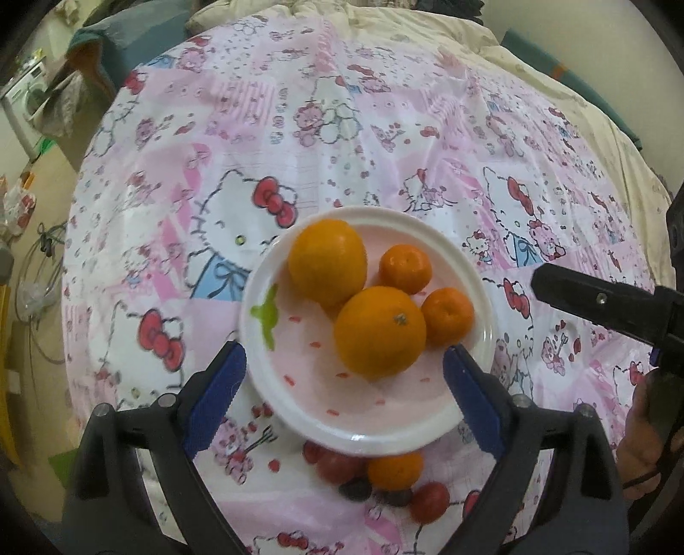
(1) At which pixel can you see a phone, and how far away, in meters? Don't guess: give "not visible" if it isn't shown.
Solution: not visible
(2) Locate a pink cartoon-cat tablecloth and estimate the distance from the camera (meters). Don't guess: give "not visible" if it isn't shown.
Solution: (385, 128), 0.314 m
